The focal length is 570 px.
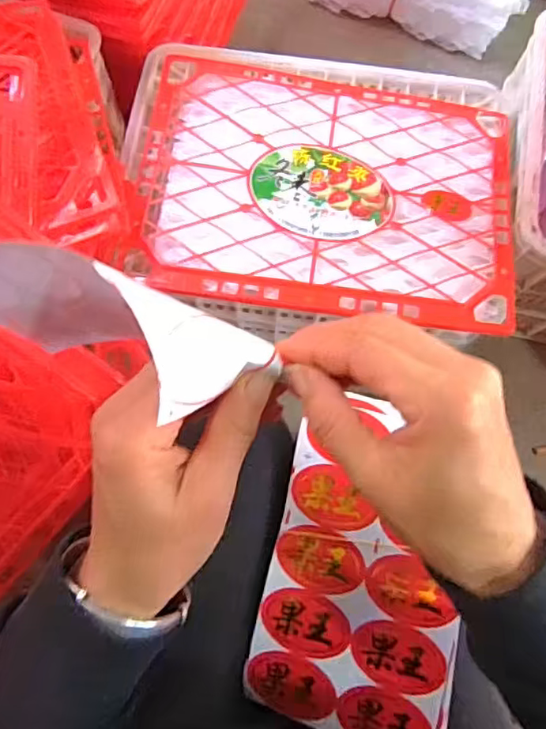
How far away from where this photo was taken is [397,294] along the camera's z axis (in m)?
0.585

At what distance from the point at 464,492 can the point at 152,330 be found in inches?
5.03

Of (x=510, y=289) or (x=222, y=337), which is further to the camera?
(x=510, y=289)

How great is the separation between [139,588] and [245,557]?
0.511 feet

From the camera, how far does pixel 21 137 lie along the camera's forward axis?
0.515 metres

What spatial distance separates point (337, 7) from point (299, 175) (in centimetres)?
61.6

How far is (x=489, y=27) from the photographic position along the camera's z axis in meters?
0.917

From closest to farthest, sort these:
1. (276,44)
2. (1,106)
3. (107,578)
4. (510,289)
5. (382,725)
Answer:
(107,578), (382,725), (1,106), (510,289), (276,44)

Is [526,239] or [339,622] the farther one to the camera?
[526,239]

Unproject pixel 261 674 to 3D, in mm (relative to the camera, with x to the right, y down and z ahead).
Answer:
(-7, 195, 402)

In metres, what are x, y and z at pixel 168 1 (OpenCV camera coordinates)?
(-0.141, -0.487, 0.711)

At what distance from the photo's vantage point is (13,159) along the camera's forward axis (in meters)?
0.513

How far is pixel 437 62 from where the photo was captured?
3.367ft

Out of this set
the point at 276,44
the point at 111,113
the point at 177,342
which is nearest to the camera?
the point at 177,342

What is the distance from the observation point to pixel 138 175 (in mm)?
648

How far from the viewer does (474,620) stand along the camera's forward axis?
279 mm

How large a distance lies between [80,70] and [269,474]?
1.770 ft

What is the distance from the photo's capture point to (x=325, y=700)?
39.0 centimetres

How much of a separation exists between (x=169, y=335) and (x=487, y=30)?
3.297 ft

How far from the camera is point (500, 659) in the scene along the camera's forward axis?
10.68 inches

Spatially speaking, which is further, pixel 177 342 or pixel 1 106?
pixel 1 106

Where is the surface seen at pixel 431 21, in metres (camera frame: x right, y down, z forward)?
(0.288, -0.620, 0.950)

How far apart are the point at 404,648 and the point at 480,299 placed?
349 millimetres
